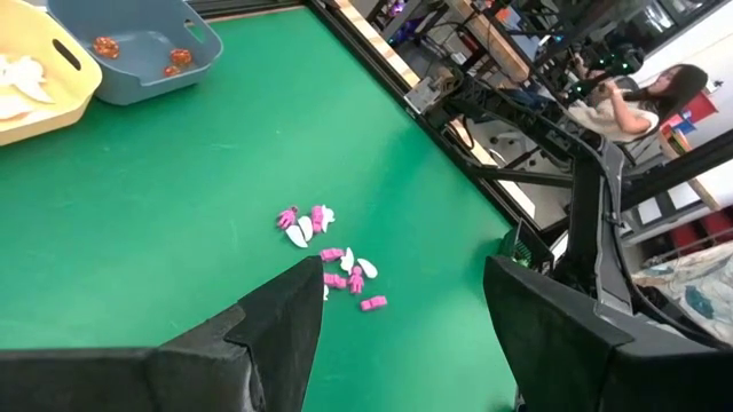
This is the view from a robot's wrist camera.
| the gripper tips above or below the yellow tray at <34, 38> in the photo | Below |
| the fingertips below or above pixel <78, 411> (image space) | Above |
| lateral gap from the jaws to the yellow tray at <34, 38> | Left by 29.9 cm |
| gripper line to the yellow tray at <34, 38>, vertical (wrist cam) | Up by 8.5 cm |
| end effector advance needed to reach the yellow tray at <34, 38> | 24.9 cm |
